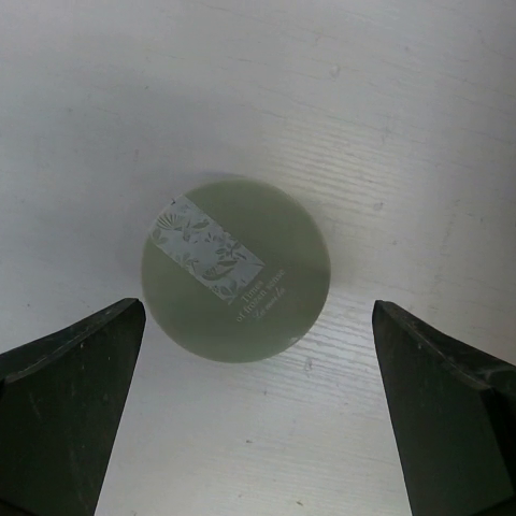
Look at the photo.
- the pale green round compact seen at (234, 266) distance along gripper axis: 2.2 cm
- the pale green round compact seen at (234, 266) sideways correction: Left by 0.9 cm
